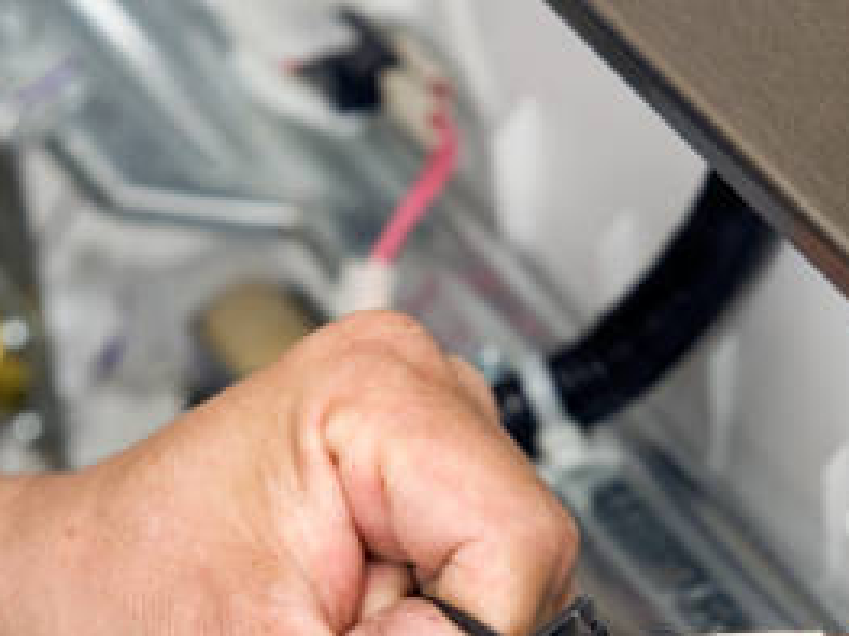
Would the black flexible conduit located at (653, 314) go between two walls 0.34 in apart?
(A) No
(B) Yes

(A) No

